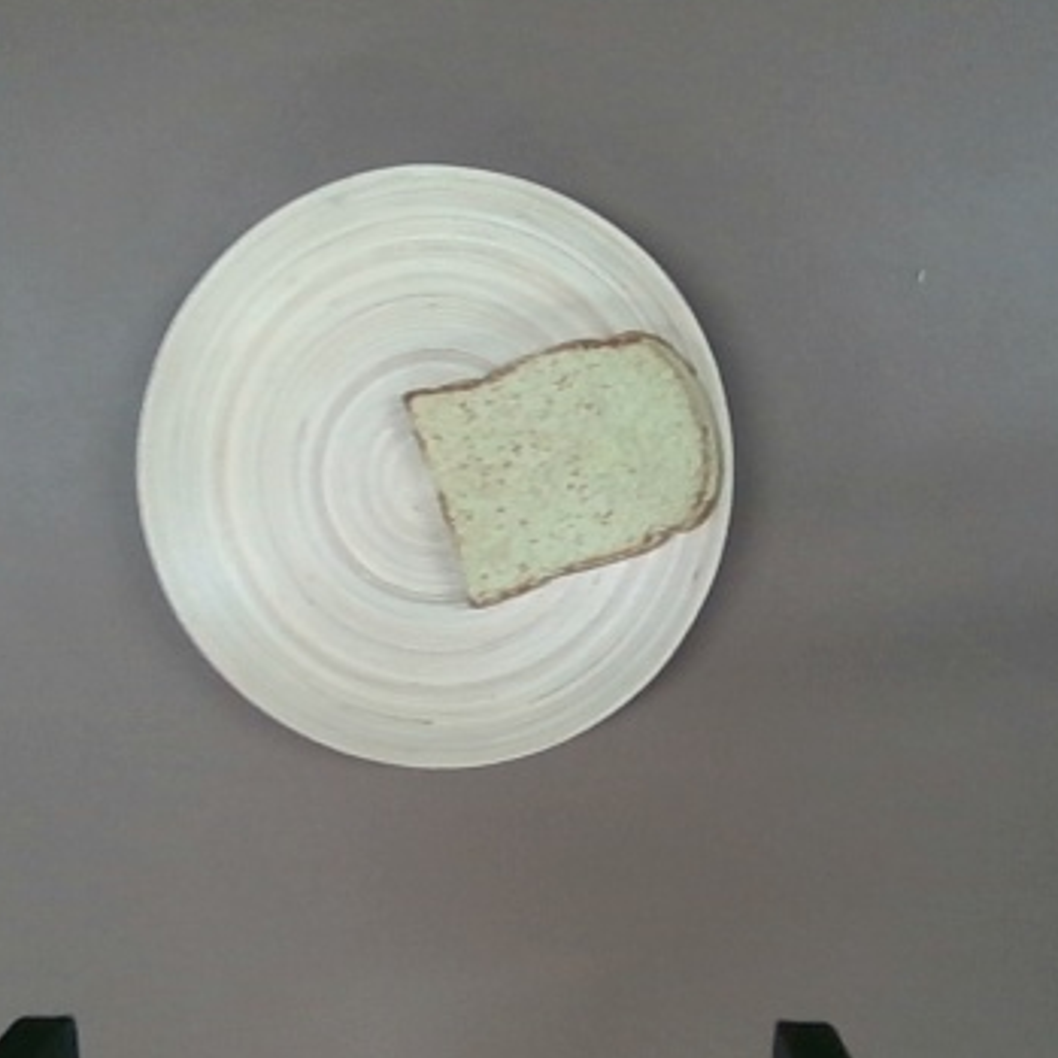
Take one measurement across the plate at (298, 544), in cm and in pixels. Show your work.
Real size ≈ 30.3 cm
Edge pixels: (435, 168), (435, 765)
Apparent size = 765 − 168 = 597 px
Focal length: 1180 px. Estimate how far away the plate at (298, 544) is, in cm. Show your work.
Distance = focal length × real size ÷ apparent size = 1180 × 30.3 ÷ 597 = 59.9 cm
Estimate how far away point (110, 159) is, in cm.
60.3
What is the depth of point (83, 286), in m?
0.616
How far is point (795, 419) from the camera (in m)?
0.621
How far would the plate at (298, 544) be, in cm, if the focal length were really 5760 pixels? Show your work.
Distance = focal length × real size ÷ apparent size = 5760 × 30.3 ÷ 597 = 292.3 cm
